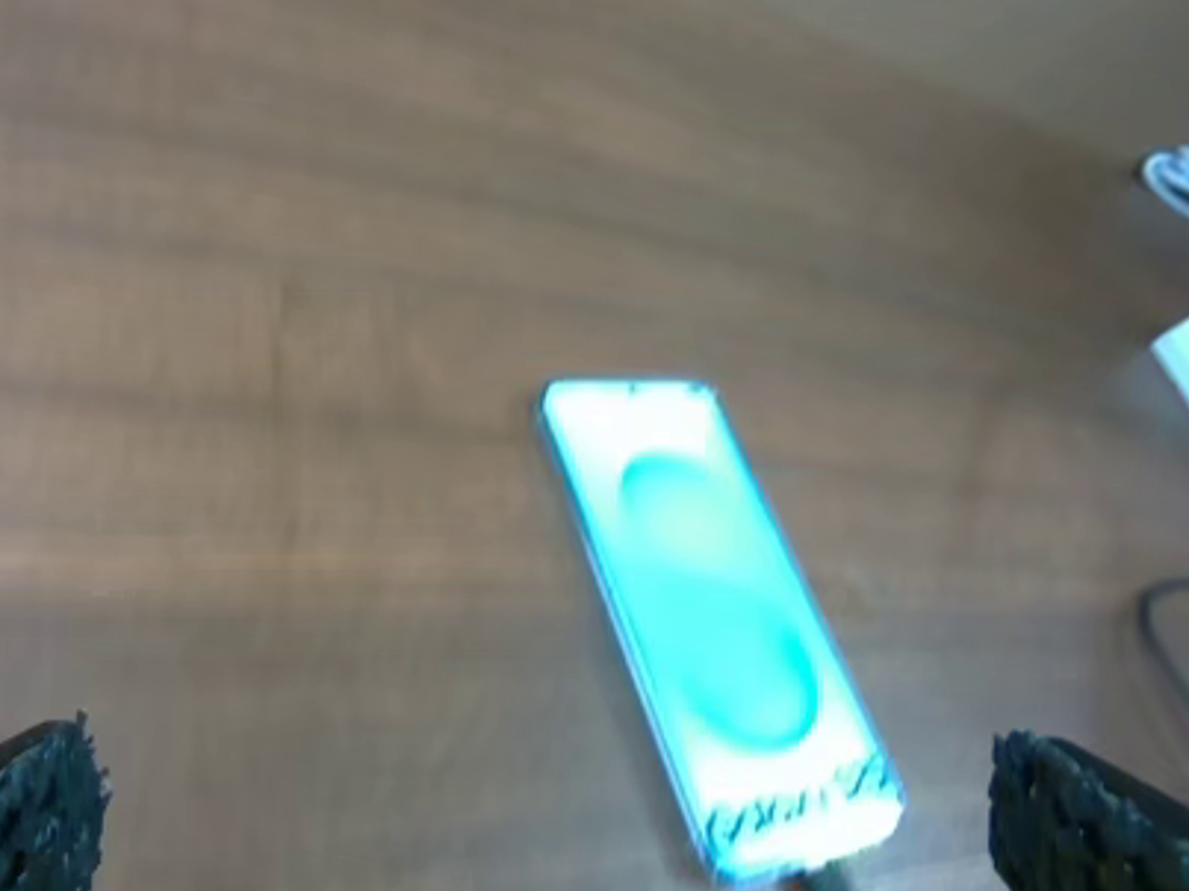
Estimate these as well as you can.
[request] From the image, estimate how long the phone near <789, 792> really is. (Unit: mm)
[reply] 149
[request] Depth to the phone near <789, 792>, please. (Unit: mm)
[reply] 249
